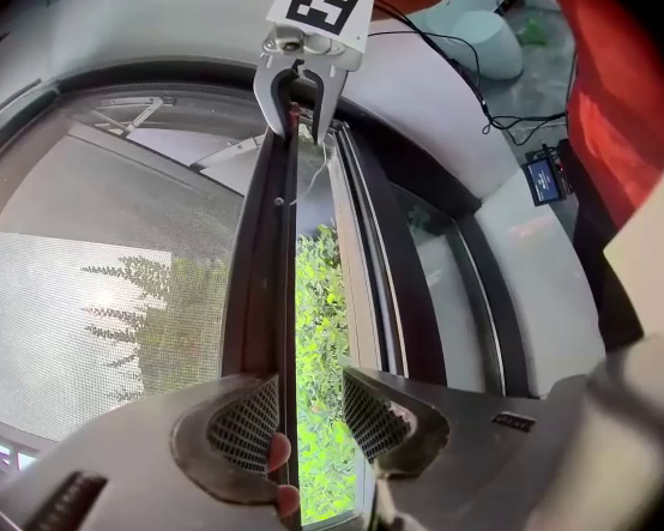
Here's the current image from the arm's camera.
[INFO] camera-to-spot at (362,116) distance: 0.38 m.
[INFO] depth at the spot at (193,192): 0.41 m.
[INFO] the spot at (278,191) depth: 0.14 m.
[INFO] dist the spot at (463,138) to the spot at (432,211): 0.29 m.
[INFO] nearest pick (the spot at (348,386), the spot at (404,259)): The spot at (348,386).
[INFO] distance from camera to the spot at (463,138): 0.43 m.
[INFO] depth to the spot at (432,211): 0.66 m.
